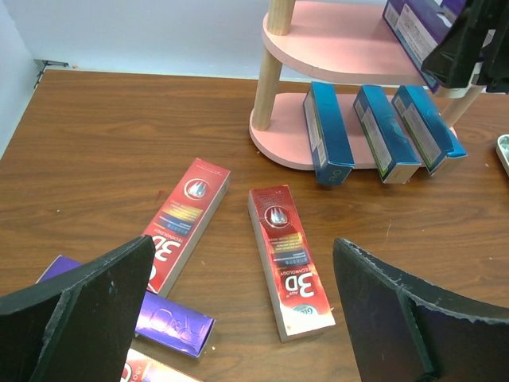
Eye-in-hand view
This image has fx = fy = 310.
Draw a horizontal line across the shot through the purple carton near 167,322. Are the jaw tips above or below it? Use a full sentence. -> In the shot, the jaw tips are above the purple carton near 167,322.
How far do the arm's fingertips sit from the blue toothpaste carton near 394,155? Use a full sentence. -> The blue toothpaste carton near 394,155 is located 38.4 centimetres from the end effector's fingertips.
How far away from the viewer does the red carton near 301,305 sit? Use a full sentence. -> The photo places the red carton near 301,305 at a depth of 34.8 centimetres.
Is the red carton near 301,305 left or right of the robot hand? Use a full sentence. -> The red carton near 301,305 lies to the gripper's right.
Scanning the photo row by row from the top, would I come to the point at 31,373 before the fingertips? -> No.
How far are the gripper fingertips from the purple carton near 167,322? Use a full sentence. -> The distance from the fingertips to the purple carton near 167,322 is 21.3 centimetres.
